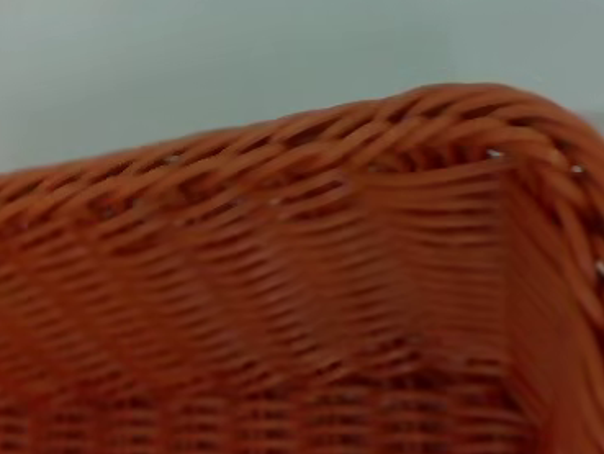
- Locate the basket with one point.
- (229, 299)
